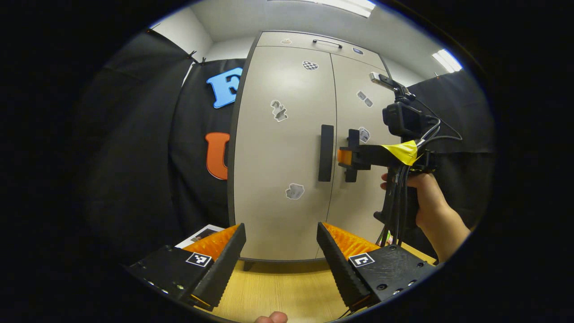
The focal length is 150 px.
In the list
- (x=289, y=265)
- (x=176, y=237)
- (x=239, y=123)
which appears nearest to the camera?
(x=239, y=123)

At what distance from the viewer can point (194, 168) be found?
66.3cm

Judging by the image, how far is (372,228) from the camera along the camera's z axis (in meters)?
0.358

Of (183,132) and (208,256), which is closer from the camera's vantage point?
(208,256)

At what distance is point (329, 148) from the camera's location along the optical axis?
292mm

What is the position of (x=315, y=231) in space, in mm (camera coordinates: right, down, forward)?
(82, 207, 343)

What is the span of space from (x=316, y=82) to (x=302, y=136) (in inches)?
6.65

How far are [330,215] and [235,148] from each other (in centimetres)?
30.2

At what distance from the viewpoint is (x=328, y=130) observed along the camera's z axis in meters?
0.286

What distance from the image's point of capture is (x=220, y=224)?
713 millimetres

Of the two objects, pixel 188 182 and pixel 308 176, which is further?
pixel 188 182

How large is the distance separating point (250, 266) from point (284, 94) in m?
0.609

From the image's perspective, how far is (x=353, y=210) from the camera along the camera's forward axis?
0.343 meters

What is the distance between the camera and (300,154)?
31.8 cm

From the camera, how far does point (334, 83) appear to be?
1.000 feet

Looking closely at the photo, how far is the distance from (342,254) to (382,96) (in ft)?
1.496

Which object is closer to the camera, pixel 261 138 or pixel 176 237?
pixel 261 138

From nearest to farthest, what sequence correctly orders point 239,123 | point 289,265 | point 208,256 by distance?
point 208,256
point 239,123
point 289,265

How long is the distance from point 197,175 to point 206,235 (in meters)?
0.370

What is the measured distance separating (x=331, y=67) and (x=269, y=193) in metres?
0.416

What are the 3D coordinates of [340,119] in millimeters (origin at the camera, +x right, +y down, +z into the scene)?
(132, -121, 314)

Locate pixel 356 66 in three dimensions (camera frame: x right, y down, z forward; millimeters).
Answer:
(217, -338, 301)

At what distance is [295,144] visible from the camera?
1.036 feet
